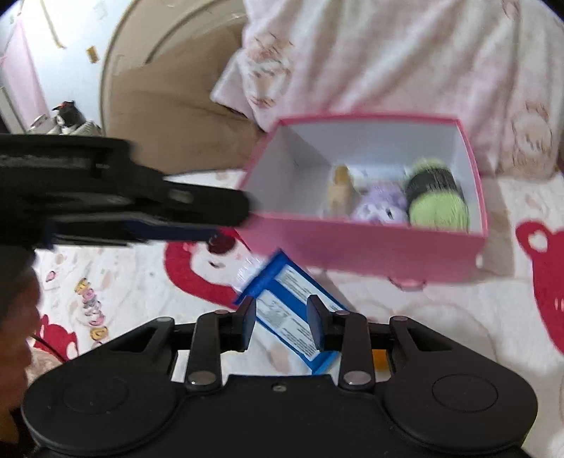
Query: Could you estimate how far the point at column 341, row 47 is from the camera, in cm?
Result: 34.2 cm.
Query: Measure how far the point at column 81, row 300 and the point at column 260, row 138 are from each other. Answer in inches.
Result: 20.3 in.
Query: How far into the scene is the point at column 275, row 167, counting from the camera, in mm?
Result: 415 mm.
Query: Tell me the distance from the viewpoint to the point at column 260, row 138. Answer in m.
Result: 0.477 m.
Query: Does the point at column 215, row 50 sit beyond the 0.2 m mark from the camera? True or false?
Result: True.
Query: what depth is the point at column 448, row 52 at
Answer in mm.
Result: 278 mm.
